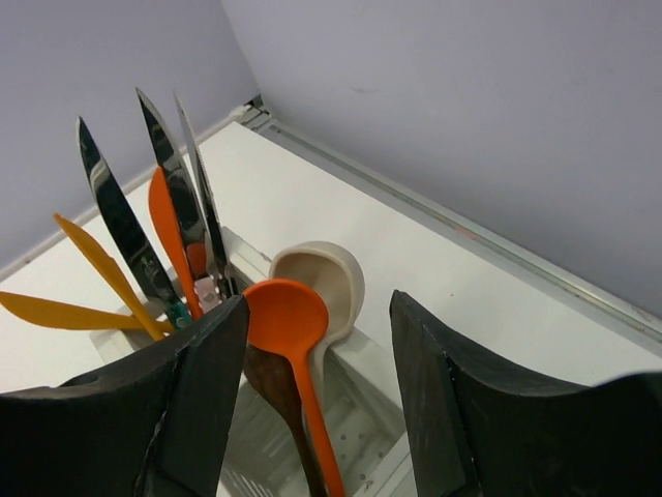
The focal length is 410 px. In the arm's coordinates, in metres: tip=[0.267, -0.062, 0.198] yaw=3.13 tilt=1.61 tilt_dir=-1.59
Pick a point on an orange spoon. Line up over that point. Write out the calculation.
Orange spoon: pixel (288, 323)
Where the gripper would land: (354, 370)
Gap right in the image ≈ -0.024 m
Gap up in the image ≈ 0.015 m
Image right, in the arm's axes = (cos(yaw), sin(yaw)) = (cos(3.13), sin(3.13)) = (-1.000, 0.012)
Image up, in the arm's axes = (-sin(yaw), cos(yaw)) = (-0.012, -1.000)
Move = gap right × image right + gap up × image up = -0.024 × (-1.000, 0.012) + 0.015 × (-0.012, -1.000) = (0.024, -0.015) m
New position = tip + move = (0.267, -0.062) + (0.024, -0.015) = (0.291, -0.077) m
Distance to move = √(0.024² + (-0.015)²) = 0.028 m
Lined up before moving (within 0.02 m)? 0.028 ≥ 0.02, so no
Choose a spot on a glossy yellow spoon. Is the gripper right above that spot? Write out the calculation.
Glossy yellow spoon: pixel (88, 245)
Where the gripper would land: (354, 370)
Gap right in the image ≈ -0.136 m
Gap up in the image ≈ 0.067 m
Image right, in the arm's axes = (cos(yaw), sin(yaw)) = (cos(3.13), sin(3.13)) = (-1.000, 0.012)
Image up, in the arm's axes = (-sin(yaw), cos(yaw)) = (-0.012, -1.000)
Move = gap right × image right + gap up × image up = -0.136 × (-1.000, 0.012) + 0.067 × (-0.012, -1.000) = (0.135, -0.069) m
New position = tip + move = (0.267, -0.062) + (0.135, -0.069) = (0.402, -0.131) m
Distance to move = √(0.135² + (-0.069)²) = 0.152 m
Lined up (within 0.02 m)? 0.152 ≥ 0.02, so no
